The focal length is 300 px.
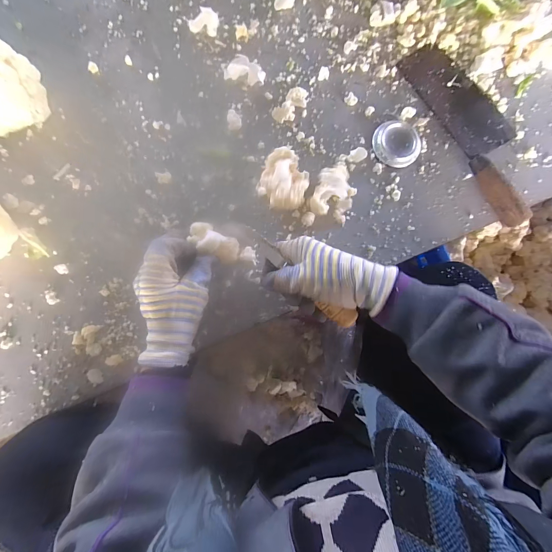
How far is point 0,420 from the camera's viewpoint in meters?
0.328

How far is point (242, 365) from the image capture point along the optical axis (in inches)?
24.47

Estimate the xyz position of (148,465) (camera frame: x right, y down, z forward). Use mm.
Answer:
(-104, 155, 246)

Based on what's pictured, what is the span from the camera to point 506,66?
0.412 metres

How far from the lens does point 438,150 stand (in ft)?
1.312

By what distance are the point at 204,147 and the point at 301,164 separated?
12.4 centimetres

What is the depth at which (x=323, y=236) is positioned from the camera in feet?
1.240

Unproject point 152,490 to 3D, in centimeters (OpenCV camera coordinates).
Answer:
(-9.9, 17.2, 24.1)

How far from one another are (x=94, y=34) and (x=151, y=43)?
0.070 meters

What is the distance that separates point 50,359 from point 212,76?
1.289 feet

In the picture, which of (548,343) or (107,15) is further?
(107,15)

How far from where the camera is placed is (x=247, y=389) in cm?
61.9

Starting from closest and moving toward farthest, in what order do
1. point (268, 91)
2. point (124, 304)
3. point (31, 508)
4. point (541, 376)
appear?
point (541, 376)
point (31, 508)
point (124, 304)
point (268, 91)

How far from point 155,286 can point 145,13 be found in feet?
1.212

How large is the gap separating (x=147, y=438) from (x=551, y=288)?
0.623 meters

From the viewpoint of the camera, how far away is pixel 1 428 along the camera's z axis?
1.073 feet

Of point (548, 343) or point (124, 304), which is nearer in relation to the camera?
point (548, 343)

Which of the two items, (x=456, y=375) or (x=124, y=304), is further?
(x=124, y=304)

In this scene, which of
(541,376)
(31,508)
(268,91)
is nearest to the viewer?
(541,376)

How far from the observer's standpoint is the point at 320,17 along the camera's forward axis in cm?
40.6

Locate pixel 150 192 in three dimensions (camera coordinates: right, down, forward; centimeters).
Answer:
(-15.2, -10.1, 36.4)

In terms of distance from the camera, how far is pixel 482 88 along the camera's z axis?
0.410 meters

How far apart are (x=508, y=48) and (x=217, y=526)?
63.4 cm
